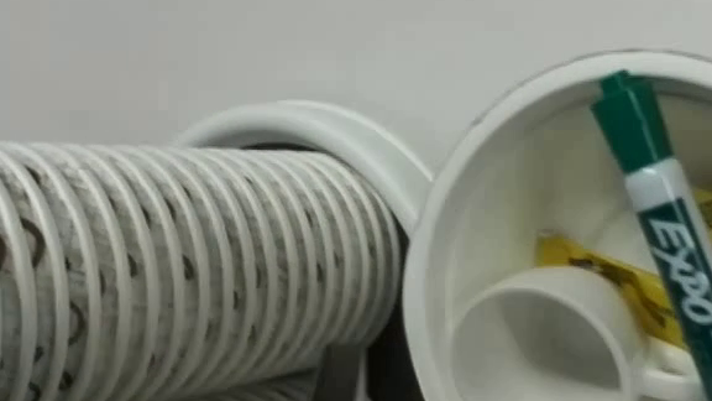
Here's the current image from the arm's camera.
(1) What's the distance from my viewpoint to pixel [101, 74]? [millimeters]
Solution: 517 mm
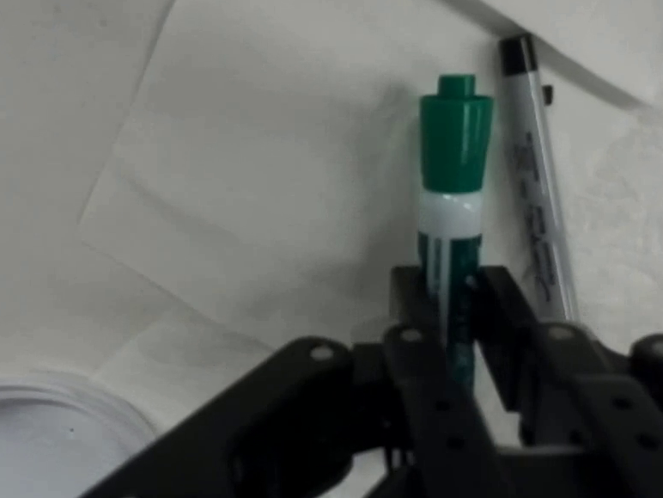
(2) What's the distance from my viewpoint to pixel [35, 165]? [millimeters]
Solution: 188 mm
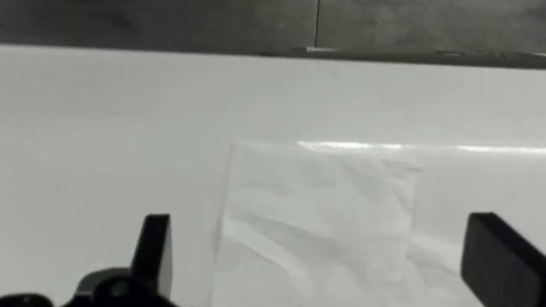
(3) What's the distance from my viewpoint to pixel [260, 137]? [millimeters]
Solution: 336 mm
